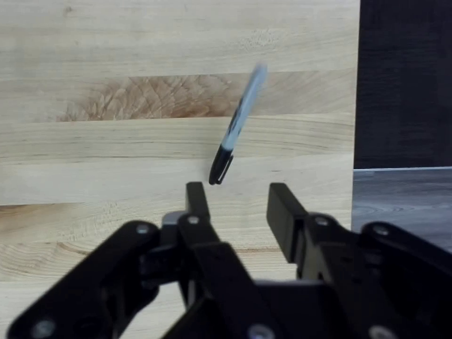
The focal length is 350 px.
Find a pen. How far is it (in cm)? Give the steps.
Position in the image: (224, 157)
Endpoints: (212, 184), (262, 64)
Apparent span = sqrt((262 - 212)**2 + (184 - 64)**2) = 130 px
True span ~ 13.0 cm
Distance = focal length * true span / apparent span = 350 * 13.0 / 130 = 35.0 cm
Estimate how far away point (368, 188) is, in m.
1.255
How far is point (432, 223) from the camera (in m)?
1.277
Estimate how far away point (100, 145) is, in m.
0.355
